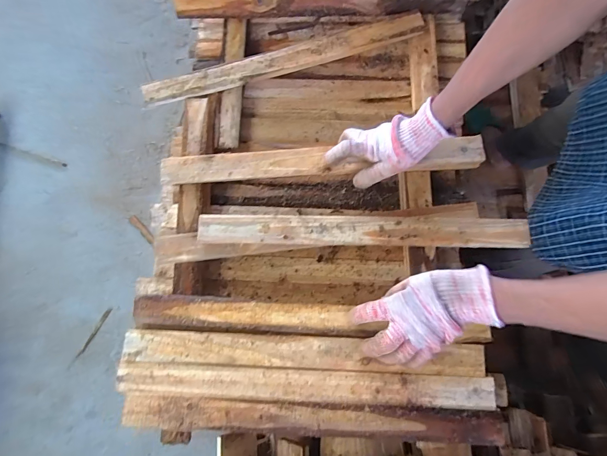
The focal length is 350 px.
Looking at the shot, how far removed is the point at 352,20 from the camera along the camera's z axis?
2.152ft

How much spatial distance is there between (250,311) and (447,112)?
14.63 inches

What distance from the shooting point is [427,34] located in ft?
2.028

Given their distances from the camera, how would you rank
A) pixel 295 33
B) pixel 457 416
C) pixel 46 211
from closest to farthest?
pixel 457 416 < pixel 295 33 < pixel 46 211

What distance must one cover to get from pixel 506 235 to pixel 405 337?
22.9 cm

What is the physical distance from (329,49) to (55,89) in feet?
6.130

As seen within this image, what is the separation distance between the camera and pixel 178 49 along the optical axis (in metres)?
1.833

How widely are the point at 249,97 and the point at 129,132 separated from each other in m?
1.330

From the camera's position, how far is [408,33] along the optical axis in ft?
2.002

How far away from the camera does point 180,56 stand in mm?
1830

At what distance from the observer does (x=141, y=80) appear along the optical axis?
5.844 feet

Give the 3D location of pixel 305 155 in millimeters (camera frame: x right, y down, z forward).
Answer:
(2, -111, 543)

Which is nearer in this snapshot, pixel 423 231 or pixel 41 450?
pixel 423 231

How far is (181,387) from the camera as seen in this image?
0.470 metres

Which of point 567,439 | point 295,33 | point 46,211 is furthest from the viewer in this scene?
point 46,211

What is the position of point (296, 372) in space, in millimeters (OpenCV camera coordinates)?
(-9, 197, 474)

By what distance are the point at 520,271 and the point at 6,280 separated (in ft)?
6.412

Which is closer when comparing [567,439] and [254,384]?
[254,384]

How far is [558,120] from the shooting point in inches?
32.26

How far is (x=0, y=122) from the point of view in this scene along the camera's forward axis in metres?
1.696

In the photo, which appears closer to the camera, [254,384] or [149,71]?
[254,384]

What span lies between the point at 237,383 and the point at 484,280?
340 millimetres

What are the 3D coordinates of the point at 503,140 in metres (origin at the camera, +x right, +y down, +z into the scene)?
(0.579, -0.254, 1.033)
